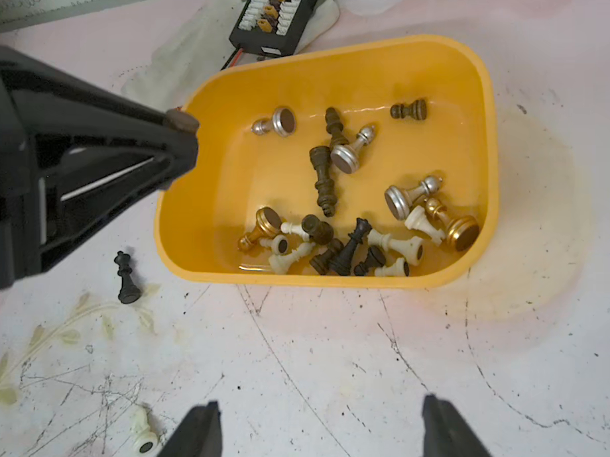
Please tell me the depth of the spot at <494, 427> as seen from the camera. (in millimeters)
279 mm

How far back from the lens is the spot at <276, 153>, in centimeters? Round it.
39 cm

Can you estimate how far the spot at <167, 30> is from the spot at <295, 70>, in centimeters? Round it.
25 cm

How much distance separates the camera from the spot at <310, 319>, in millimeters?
343 mm

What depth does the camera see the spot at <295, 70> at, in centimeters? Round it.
34 cm

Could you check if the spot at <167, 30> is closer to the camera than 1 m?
Yes

